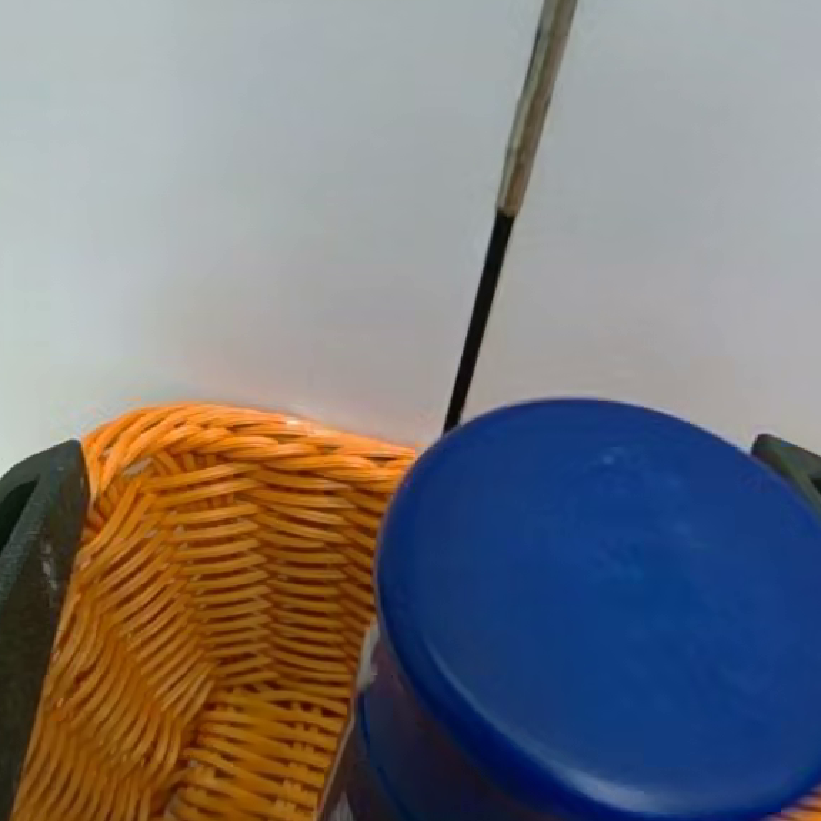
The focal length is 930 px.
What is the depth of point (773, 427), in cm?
20.3
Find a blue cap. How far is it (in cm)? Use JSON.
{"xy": [631, 630], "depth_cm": 8.6}
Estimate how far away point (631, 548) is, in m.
0.092
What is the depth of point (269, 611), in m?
0.260
